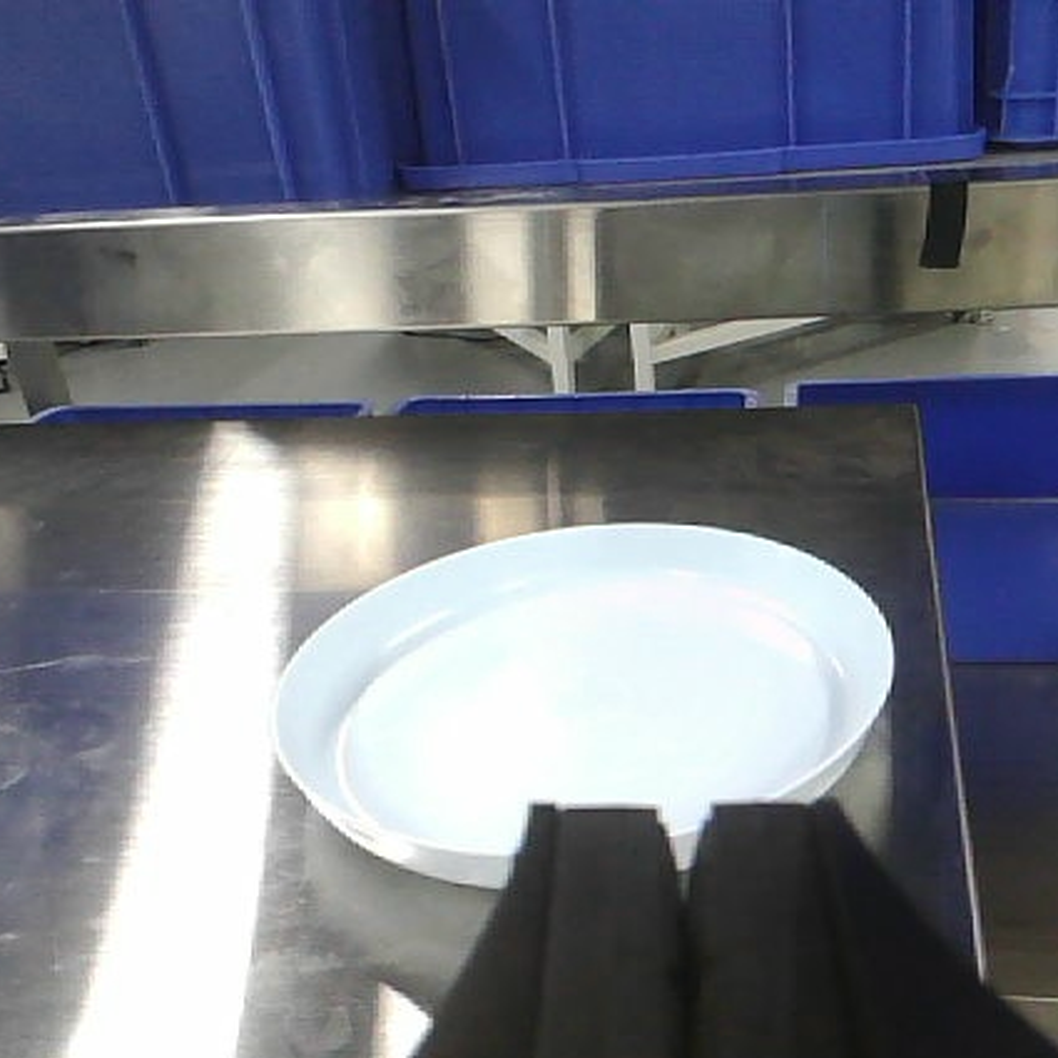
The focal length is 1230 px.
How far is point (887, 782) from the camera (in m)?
0.336
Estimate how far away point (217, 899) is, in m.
0.315
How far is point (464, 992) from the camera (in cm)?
8.9
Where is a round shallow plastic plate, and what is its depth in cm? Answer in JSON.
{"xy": [680, 670], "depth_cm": 39.4}
